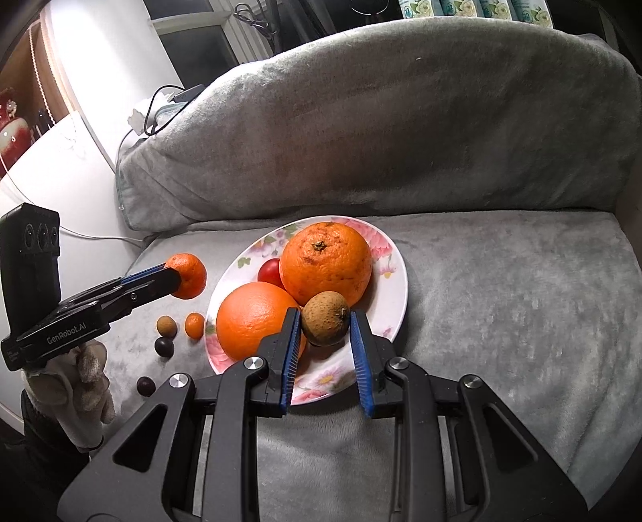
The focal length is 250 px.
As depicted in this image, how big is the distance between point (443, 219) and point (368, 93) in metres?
0.140

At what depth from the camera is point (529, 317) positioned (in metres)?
0.130

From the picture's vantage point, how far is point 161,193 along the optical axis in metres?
0.374

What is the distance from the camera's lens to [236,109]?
0.206 metres

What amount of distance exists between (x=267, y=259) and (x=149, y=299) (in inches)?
5.15

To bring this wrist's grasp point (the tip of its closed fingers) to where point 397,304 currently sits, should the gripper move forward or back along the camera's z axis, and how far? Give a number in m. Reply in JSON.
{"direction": "forward", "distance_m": 0.026}

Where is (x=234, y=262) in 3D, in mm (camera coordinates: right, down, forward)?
(-92, 10, 245)

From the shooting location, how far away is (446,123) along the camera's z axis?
0.168 m

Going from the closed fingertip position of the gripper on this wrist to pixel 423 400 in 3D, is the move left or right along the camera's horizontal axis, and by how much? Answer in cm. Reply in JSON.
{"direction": "right", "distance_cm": 2.9}

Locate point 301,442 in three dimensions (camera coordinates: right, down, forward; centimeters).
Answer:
(-1.5, 12.8, 13.1)

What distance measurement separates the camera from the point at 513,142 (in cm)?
15.3

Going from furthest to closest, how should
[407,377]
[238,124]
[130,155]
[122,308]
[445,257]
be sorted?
[130,155]
[238,124]
[445,257]
[122,308]
[407,377]

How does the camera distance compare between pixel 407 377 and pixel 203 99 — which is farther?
pixel 203 99

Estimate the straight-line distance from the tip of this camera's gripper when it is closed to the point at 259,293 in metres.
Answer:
0.053

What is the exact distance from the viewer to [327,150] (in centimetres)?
22.0

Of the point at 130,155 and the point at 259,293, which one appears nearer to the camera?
the point at 259,293

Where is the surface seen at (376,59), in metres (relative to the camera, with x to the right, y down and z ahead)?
(0.042, -0.153, 0.147)

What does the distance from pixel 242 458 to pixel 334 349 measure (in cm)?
13.5

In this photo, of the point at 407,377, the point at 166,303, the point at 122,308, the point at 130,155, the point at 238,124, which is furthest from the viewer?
the point at 130,155

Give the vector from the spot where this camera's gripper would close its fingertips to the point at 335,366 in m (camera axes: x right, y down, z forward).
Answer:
(0.007, 0.038, 0.021)

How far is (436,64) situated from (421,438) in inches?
8.73

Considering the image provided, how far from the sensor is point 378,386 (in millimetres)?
71

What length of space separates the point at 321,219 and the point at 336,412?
0.570 ft

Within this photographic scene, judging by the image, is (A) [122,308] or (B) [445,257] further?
(B) [445,257]

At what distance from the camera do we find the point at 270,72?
7.02 inches

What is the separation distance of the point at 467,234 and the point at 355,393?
169mm

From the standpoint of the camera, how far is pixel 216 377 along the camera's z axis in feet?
0.242
